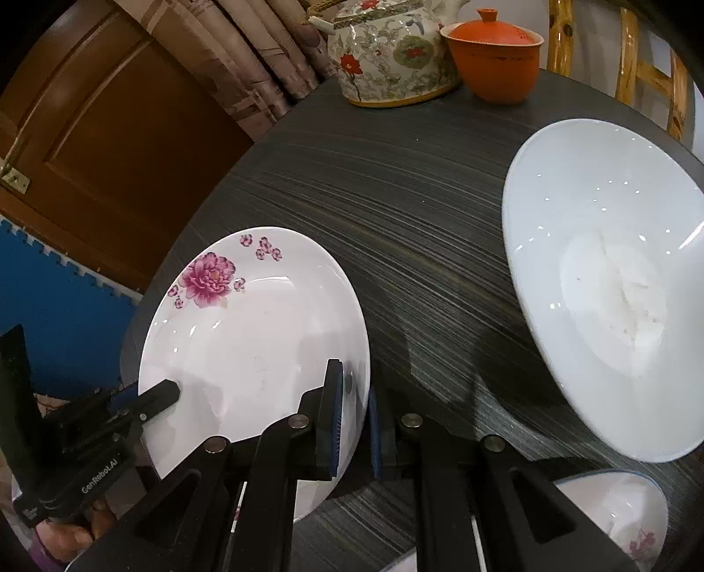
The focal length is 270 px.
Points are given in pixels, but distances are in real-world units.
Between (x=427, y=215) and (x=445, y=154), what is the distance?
5.8 cm

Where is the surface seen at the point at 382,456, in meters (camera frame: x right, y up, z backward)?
(0.009, -0.044, -0.067)

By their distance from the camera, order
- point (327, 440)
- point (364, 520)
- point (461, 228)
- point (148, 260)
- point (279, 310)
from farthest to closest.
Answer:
point (148, 260), point (279, 310), point (461, 228), point (364, 520), point (327, 440)

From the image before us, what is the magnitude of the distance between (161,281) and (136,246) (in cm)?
59.8

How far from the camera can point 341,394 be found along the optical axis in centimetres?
10.2

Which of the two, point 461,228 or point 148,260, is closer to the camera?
point 461,228

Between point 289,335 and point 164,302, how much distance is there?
0.110 meters

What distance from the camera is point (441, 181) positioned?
16.0 cm

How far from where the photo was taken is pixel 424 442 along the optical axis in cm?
6.8

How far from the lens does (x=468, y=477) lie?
6.3 cm

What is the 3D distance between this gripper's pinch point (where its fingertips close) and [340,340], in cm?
1.9

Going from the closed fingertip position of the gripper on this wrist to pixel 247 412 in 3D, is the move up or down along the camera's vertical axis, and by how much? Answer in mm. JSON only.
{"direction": "down", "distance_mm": 34}

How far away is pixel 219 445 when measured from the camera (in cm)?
6.5

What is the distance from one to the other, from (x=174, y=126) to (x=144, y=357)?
697 millimetres

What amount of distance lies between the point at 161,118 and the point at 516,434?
0.877 meters

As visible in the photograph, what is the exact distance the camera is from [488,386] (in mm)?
111

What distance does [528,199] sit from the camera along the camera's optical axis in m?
0.081

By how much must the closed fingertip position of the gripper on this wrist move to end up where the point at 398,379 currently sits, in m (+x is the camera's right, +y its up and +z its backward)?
(0.022, -0.003, 0.000)

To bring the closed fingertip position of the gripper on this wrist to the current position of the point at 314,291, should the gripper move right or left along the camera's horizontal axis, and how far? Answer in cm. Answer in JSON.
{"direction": "left", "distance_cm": 2.2}

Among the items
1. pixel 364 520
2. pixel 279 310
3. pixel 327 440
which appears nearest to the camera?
pixel 327 440

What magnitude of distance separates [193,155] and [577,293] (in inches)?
33.86

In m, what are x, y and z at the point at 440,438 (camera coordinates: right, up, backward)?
(0.026, -0.041, -0.069)

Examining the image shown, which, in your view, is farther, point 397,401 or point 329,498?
point 329,498

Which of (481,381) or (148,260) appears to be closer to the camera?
(481,381)

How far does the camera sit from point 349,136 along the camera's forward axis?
0.214m

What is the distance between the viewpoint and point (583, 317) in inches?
3.56

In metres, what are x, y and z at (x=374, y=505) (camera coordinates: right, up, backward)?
(0.012, -0.105, -0.108)
